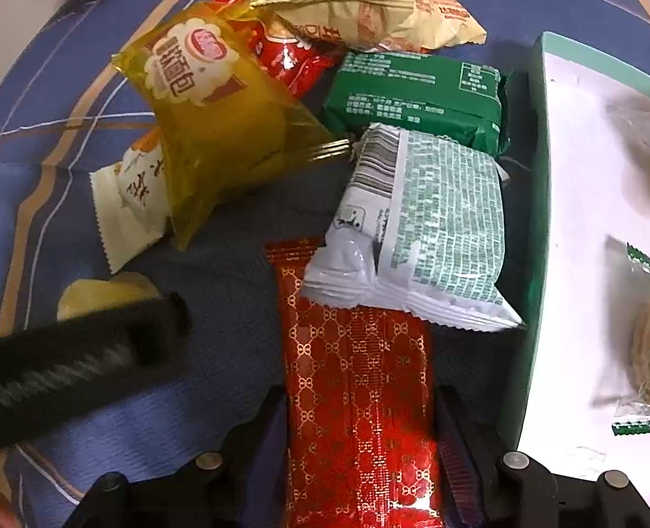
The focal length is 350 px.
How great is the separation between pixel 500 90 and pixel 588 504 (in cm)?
14.7

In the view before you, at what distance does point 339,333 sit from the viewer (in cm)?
11.1

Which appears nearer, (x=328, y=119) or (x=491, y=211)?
(x=491, y=211)

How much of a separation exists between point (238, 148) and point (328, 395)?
8.2 centimetres

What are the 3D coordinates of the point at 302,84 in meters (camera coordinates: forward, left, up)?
(0.153, 0.013, 0.086)

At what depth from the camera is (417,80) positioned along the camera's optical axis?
0.406 feet

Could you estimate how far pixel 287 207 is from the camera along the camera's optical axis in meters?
0.142

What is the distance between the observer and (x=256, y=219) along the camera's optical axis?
143 millimetres

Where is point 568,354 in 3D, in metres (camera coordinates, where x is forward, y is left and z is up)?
(0.105, -0.090, -0.032)

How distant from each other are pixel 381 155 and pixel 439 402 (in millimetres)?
78

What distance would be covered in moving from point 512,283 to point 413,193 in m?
0.055

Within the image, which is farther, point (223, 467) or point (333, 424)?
point (333, 424)

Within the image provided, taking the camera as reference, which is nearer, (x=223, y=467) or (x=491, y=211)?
(x=223, y=467)

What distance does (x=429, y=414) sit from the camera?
0.326 ft

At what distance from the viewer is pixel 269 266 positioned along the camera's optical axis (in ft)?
0.446

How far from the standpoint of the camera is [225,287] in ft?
0.449

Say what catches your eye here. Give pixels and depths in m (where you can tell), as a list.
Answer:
- red gold-patterned packet [359,384]: 0.105 m
- pastry [106,291]

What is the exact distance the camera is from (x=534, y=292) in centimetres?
9.7
